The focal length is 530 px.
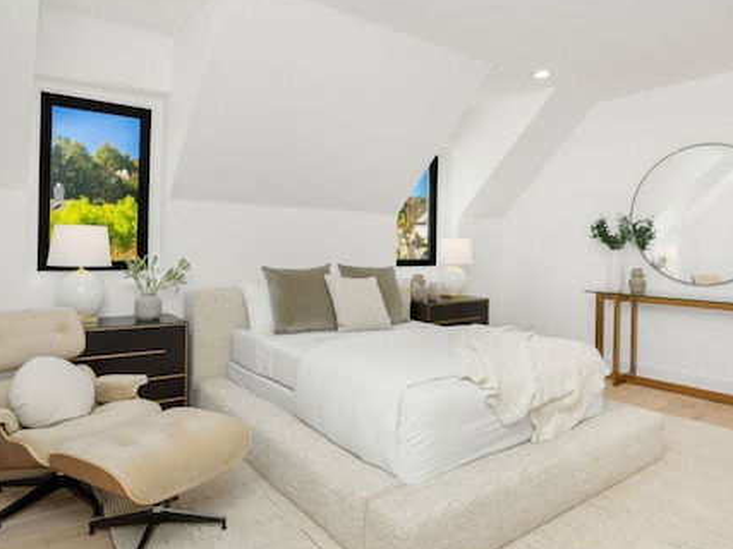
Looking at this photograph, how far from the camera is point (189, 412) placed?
96.4 inches

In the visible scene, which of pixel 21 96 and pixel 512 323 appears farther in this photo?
pixel 512 323

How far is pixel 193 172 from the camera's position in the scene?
3.74 meters

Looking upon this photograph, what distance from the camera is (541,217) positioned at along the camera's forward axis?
220 inches

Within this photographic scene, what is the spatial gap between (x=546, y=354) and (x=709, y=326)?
8.61ft

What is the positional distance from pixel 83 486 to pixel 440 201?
4.15 m

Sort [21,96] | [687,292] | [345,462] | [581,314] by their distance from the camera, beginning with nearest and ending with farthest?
[345,462] → [21,96] → [687,292] → [581,314]

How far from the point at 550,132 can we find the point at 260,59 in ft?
10.2

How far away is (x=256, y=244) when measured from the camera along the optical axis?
4.27m

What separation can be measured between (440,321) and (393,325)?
0.81 meters

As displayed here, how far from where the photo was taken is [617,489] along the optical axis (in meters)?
2.62

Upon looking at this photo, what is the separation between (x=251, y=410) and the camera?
2957 mm

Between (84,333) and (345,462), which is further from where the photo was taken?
(84,333)

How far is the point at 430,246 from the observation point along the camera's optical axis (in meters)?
5.62

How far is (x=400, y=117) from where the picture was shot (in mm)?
4104

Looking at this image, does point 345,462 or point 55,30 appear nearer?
point 345,462

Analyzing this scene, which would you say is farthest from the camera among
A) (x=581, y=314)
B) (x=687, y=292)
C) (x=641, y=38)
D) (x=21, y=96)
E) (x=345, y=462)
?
(x=581, y=314)

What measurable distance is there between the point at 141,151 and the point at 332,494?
2.85 meters

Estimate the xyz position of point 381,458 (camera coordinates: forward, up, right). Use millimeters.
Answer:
(2195, -745, 65)

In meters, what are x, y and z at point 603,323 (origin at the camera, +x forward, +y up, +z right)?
(4.98, -0.45, 2.24)

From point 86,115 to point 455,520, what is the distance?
134 inches

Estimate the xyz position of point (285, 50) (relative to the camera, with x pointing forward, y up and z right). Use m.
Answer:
(3.28, 1.41, -0.50)

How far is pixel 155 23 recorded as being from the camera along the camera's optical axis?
352 centimetres
